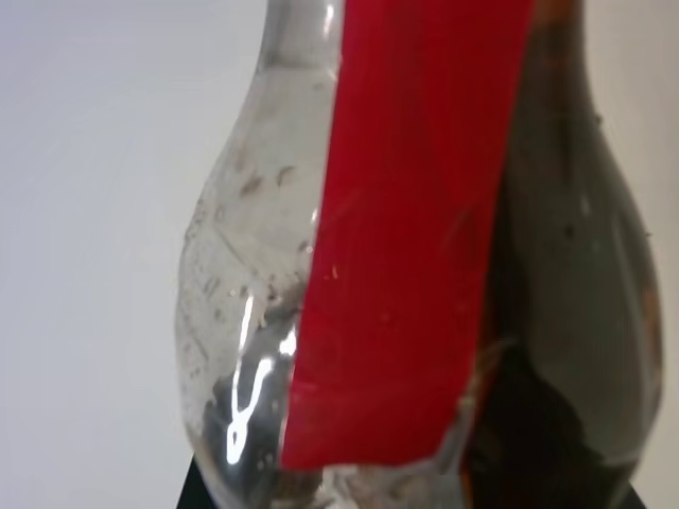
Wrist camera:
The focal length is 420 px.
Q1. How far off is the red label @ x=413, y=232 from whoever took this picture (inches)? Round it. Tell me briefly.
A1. The range from the camera to the red label @ x=413, y=232 is 4 in.

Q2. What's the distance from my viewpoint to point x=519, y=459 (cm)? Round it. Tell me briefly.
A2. Looking through the camera, point x=519, y=459 is about 6 cm away.

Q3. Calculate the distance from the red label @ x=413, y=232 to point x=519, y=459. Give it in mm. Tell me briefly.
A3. The distance from the red label @ x=413, y=232 to point x=519, y=459 is 57 mm.

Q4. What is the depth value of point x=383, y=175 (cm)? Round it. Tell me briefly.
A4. The distance from the camera to point x=383, y=175 is 11 cm.

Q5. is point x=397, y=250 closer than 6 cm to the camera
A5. No

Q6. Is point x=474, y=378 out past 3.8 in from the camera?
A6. No

